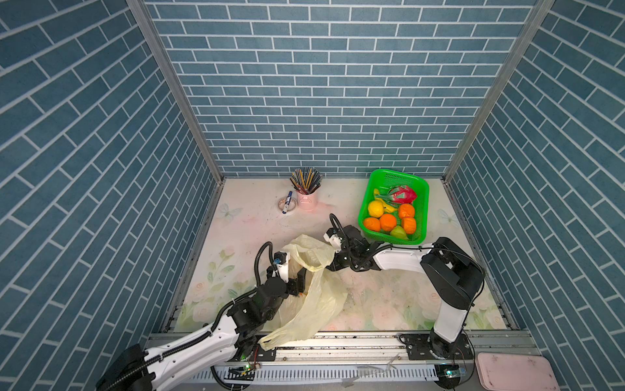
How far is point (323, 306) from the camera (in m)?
0.725
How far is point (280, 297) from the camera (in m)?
0.622
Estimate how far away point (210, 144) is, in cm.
111.2
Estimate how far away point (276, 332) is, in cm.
65.2
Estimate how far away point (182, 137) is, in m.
0.965
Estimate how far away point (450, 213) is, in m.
1.113
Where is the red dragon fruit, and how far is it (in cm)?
(400, 194), 106.8 cm
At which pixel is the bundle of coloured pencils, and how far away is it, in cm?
(306, 181), 105.6 cm
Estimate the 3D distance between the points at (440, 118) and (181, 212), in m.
1.128
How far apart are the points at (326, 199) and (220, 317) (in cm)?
69.2
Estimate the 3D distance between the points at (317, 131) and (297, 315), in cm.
73.3
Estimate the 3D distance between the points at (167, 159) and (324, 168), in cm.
67.2
